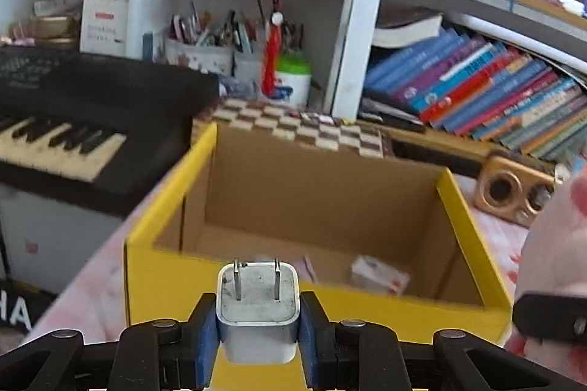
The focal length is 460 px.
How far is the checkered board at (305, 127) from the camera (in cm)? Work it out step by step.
Real span ≈ 25.8 cm
Edges: (219, 107), (389, 148)
Span in pixels = √((389 − 219)² + (148 − 107)²) = 175 px
Depth = focal length × real span ÷ span in pixels = 460 × 25.8 ÷ 175 = 67.8 cm
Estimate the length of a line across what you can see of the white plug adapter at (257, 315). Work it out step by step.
Real span ≈ 3.1 cm
Edges: (257, 261), (257, 365)
Span in pixels = 365 − 261 = 104 px
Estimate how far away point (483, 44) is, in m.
0.695
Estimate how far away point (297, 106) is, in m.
0.796
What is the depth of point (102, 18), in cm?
81.8
